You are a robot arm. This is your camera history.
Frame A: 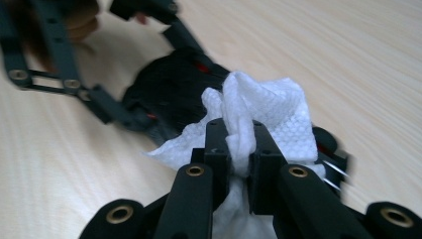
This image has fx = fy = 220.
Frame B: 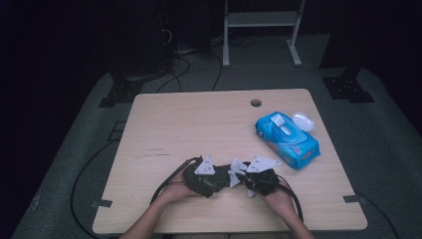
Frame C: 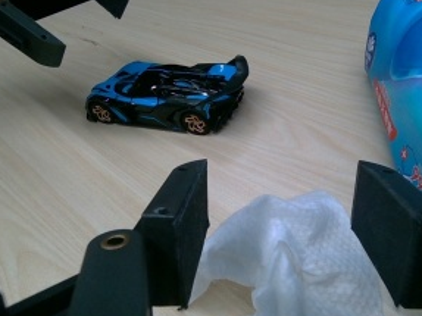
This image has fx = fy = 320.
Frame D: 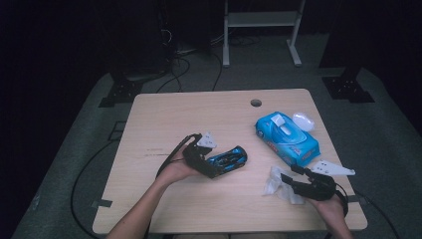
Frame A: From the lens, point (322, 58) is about 22 cm away.
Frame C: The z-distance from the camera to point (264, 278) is 13 cm.
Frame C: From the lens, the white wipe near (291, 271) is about 13 cm away.
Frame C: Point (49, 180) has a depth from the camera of 25 cm.
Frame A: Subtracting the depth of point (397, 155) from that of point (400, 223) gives -11 cm.
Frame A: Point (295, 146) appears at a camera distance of 10 cm.
